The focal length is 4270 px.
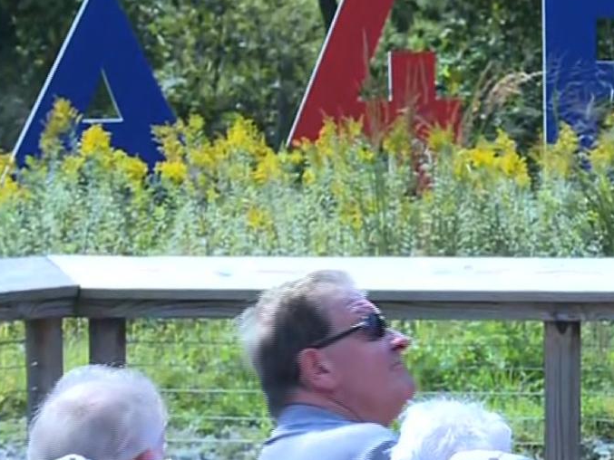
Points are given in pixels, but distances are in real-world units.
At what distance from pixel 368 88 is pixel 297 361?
19829 millimetres

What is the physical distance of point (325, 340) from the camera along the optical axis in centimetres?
686

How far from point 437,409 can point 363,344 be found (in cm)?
88

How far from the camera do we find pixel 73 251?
17.8 metres

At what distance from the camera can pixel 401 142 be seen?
1967 centimetres

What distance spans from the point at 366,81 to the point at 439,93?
35.5 feet

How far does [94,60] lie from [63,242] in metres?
8.10

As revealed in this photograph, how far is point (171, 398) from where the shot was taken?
39.3 ft

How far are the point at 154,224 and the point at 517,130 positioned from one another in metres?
18.2

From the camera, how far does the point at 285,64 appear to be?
4715 centimetres

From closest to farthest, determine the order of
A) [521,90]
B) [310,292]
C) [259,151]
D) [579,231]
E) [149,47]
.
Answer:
1. [310,292]
2. [579,231]
3. [259,151]
4. [521,90]
5. [149,47]

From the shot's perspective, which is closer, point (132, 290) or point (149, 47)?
point (132, 290)

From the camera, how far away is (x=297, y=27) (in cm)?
4749

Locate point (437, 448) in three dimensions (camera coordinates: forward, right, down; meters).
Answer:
(5.79, 0.18, 0.30)

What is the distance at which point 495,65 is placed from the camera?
37851 millimetres

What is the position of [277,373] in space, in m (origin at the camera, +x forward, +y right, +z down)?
(6.89, -0.05, 0.23)

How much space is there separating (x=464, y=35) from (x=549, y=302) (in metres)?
30.2

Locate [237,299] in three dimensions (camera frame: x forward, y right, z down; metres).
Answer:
(9.43, -0.15, 0.15)

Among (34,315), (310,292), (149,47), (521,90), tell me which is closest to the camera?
(310,292)

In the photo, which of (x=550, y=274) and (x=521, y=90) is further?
(x=521, y=90)

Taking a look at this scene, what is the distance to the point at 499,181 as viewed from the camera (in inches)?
732

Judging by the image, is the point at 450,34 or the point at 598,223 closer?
the point at 598,223

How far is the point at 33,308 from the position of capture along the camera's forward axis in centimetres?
940
